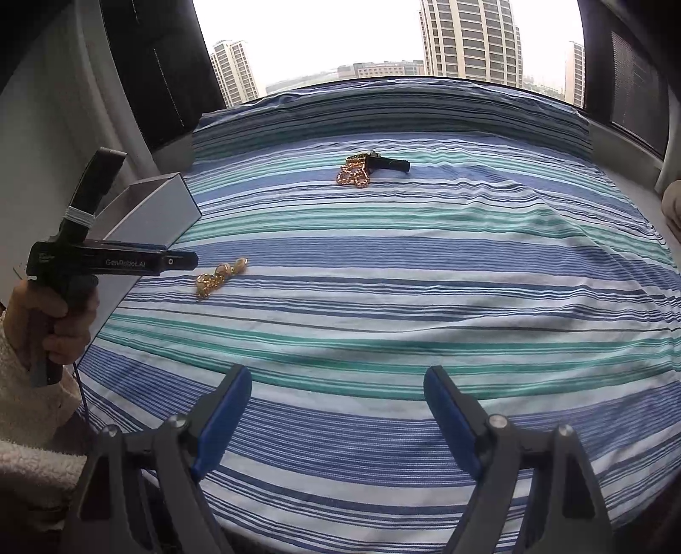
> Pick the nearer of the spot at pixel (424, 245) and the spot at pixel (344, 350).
Checking the spot at pixel (424, 245) against the spot at pixel (344, 350), the one with less depth is the spot at pixel (344, 350).
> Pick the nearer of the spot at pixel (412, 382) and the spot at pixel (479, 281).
Checking the spot at pixel (412, 382) against the spot at pixel (479, 281), the one with less depth is the spot at pixel (412, 382).
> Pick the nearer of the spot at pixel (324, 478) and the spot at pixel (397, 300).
Checking the spot at pixel (324, 478) against the spot at pixel (397, 300), the one with less depth is the spot at pixel (324, 478).
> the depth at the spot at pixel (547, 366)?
The distance from the camera to the spot at pixel (547, 366) is 16.3 centimeters.
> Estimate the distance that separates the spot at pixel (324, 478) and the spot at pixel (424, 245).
The distance of the spot at pixel (324, 478) from the spot at pixel (424, 245) is about 24.6 centimeters.
